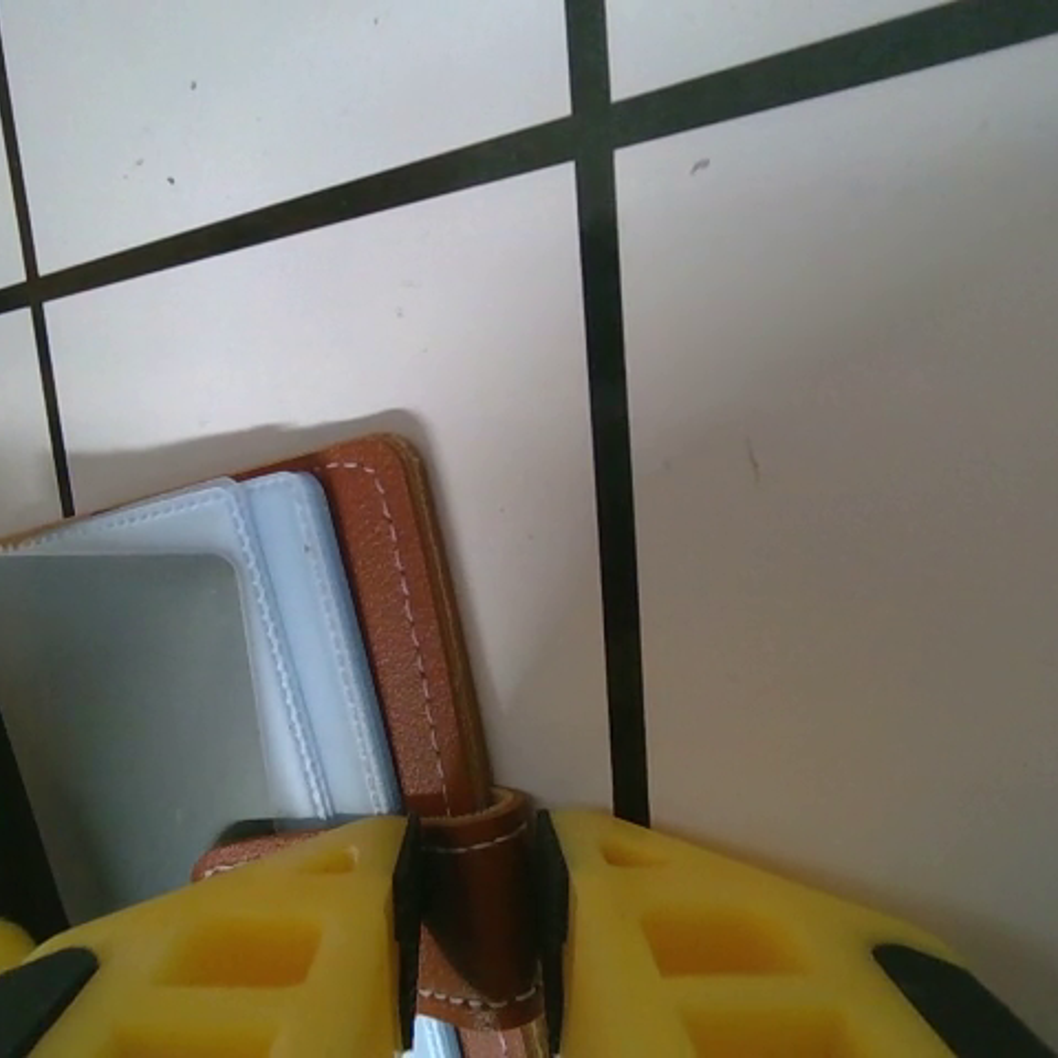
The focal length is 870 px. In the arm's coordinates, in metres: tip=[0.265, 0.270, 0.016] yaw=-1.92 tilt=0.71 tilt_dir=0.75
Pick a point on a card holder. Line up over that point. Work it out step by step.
Card holder: pixel (406, 596)
Where the gripper would land: (481, 859)
Offset right in the image ~ -0.009 m
Offset up in the image ~ 0.028 m
Image right, in the arm's axes = (cos(yaw), sin(yaw)) = (cos(-1.92), sin(-1.92)) = (-0.342, -0.940)
Image up, in the arm's axes = (-sin(yaw), cos(yaw)) = (0.940, -0.342)
Move = offset right * image right + offset up * image up = -0.009 * (-0.342, -0.940) + 0.028 * (0.940, -0.342) = (0.029, -0.001) m
Goal = tip + move = (0.265, 0.270) + (0.029, -0.001) = (0.294, 0.269) m
Length of the move = sqrt(0.029**2 + (-0.001)**2) = 0.029 m
Lined up to begin with (within 0.02 m)? 0.029 >= 0.02, so no
